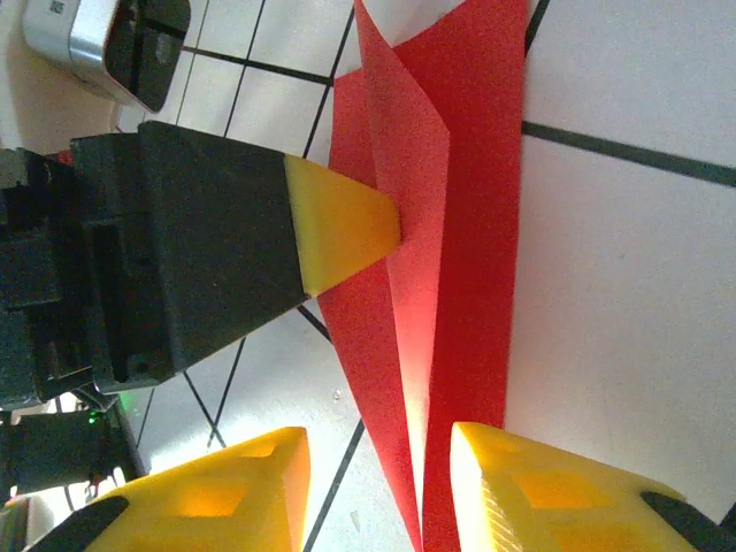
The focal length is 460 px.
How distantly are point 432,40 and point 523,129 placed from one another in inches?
2.22

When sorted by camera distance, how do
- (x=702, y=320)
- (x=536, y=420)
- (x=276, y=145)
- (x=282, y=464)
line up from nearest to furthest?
(x=282, y=464)
(x=702, y=320)
(x=536, y=420)
(x=276, y=145)

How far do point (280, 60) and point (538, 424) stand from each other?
22.7cm

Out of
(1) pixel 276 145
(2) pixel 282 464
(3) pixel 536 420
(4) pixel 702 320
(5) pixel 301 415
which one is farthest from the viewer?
(1) pixel 276 145

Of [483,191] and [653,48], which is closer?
[653,48]

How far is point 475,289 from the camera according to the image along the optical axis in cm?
13.5

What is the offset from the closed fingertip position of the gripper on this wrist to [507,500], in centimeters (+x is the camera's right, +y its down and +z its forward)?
(1.7, -0.5, -3.2)

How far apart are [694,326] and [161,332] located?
12.3 cm

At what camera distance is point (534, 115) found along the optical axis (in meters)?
0.13

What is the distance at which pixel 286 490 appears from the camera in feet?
0.24

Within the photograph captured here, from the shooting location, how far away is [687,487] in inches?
3.86

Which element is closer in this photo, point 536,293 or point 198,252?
point 198,252

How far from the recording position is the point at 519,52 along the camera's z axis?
138 mm

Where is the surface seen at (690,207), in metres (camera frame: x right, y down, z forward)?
(0.074, -0.017, 0.103)

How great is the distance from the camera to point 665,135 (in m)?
0.11

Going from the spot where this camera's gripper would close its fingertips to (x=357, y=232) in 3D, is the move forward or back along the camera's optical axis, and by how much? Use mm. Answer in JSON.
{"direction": "forward", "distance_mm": 29}

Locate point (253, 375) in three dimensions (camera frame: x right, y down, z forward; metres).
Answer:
(-0.060, 0.050, 0.238)

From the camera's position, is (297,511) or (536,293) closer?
(297,511)

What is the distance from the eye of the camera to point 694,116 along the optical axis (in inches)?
4.09

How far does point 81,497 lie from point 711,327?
20.37 inches

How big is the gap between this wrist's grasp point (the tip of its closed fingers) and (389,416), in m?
0.07

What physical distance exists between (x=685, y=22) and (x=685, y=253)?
56mm

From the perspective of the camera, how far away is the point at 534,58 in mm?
136

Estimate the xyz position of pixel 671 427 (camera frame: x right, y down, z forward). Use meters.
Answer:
(0.069, 0.033, 0.102)

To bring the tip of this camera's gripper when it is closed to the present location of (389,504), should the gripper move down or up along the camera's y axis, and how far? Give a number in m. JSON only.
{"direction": "down", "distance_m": 0.045}

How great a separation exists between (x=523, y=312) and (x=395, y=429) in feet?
0.20

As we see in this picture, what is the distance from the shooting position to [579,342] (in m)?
0.12
